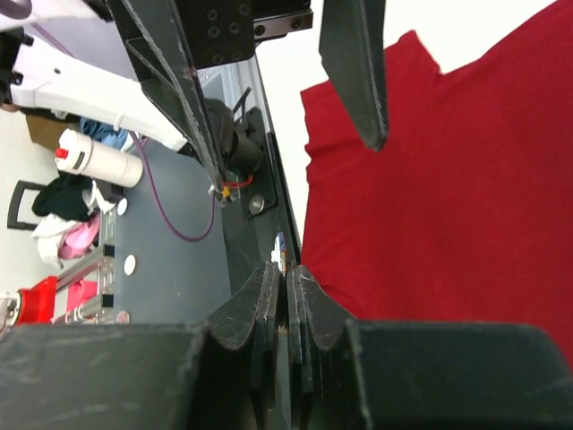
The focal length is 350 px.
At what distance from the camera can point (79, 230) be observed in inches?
43.38

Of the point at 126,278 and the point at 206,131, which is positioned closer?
the point at 206,131

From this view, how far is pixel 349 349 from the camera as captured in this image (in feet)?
0.12

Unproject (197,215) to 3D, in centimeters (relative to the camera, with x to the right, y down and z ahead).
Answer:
(-16.2, 0.3, 65.4)

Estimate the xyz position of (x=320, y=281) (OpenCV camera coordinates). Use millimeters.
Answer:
(45, 87, 450)

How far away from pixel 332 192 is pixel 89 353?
17.80 inches

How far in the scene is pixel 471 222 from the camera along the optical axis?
36.2 centimetres

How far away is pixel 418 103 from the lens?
0.43 m

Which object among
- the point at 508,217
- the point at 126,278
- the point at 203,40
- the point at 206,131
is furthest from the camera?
the point at 126,278

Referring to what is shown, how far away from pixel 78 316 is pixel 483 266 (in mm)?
847

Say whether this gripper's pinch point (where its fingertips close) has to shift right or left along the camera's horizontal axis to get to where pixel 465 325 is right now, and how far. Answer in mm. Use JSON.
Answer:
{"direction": "right", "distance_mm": 20}

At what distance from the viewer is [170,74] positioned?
0.429 feet

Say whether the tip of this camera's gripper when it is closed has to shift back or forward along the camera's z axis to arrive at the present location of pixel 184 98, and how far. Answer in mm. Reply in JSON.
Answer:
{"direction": "back", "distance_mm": 18}

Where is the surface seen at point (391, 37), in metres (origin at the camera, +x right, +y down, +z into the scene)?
(0.147, -0.242, 0.480)

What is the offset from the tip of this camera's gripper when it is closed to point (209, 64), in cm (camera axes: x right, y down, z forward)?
(-3.6, -9.6, 3.2)

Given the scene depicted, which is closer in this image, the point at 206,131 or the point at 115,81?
the point at 206,131

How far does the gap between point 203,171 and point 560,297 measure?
563mm

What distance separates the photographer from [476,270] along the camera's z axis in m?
0.35

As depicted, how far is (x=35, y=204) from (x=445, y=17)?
129.7cm

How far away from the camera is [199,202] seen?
66.2 cm

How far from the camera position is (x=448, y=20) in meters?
0.43

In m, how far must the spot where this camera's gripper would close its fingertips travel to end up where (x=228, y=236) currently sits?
0.45

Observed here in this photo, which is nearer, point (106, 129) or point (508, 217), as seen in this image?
point (508, 217)

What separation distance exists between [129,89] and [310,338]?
0.45 m

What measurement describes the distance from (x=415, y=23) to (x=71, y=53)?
0.58 m

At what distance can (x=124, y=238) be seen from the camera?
80.7 cm

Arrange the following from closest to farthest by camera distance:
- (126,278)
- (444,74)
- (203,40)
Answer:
(203,40) → (444,74) → (126,278)
